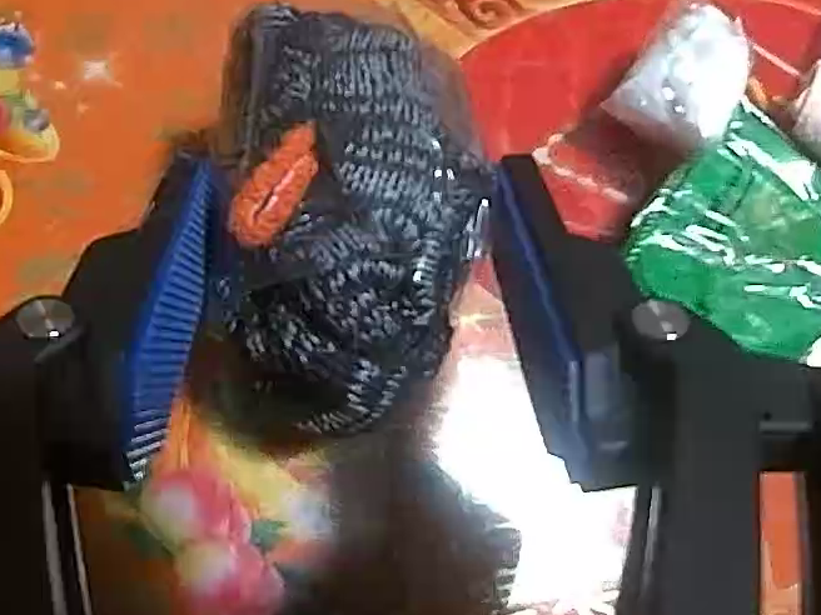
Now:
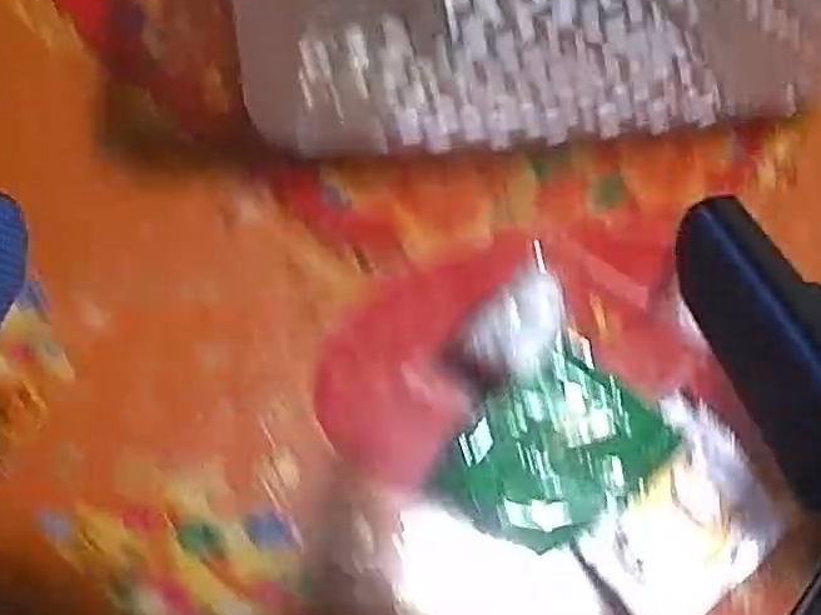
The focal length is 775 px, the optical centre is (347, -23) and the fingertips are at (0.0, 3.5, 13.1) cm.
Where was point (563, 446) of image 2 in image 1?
[761, 229]
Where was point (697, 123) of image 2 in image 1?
out of view
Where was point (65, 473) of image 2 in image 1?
[39, 279]
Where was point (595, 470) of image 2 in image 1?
[799, 269]
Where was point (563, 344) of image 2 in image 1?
[748, 98]
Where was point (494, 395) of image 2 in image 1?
[668, 161]
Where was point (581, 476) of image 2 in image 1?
[785, 274]
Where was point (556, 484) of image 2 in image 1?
[757, 280]
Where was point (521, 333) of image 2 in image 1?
[700, 74]
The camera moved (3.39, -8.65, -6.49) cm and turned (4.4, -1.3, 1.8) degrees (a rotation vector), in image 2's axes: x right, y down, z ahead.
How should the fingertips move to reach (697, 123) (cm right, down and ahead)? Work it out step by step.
In image 1: out of view, so can't triangulate
Depth ≈ 33.6 cm
Right of the camera ≈ 16.6 cm
Down from the camera ≈ 6.9 cm
Offset = (right, down, depth) - fingertips = (16.6, 6.9, 33.6) - (0.0, 3.5, 13.1) = (16.6, 3.4, 20.5) cm
Between the fingers? no
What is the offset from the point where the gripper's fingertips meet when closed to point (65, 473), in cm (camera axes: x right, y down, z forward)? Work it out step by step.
In image 1: (39, 279)
Lens distortion: too large to triangulate
Depth ≈ 21.3 cm
Right of the camera ≈ -9.7 cm
Down from the camera ≈ 17.1 cm
Offset = (right, down, depth) - fingertips = (-9.7, 17.1, 21.3) - (0.0, 3.5, 13.1) = (-9.7, 13.6, 8.2) cm
Between the fingers? no
